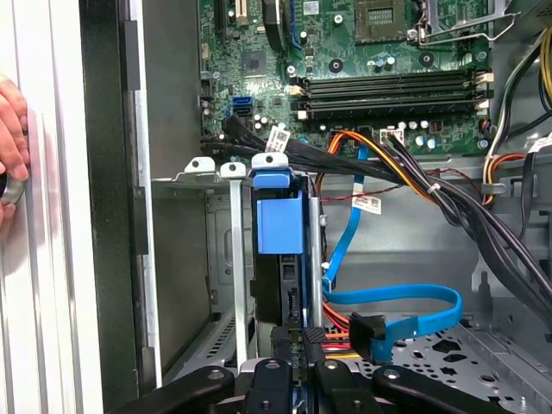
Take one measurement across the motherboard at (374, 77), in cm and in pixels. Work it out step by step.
Actual span ≈ 23.7 cm
Opposite edges: (202, 77), (492, 77)
Span in pixels = 492 - 202 = 290 px
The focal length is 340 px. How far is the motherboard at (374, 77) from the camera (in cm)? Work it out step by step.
Distance = focal length × actual span / span in pixels = 340 × 23.7 / 290 = 27.8 cm
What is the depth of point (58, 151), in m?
0.346
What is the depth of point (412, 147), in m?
0.285
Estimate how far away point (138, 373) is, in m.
0.158
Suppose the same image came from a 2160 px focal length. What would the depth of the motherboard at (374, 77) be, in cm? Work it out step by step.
Distance = focal length × actual span / span in pixels = 2160 × 23.7 / 290 = 176.5 cm
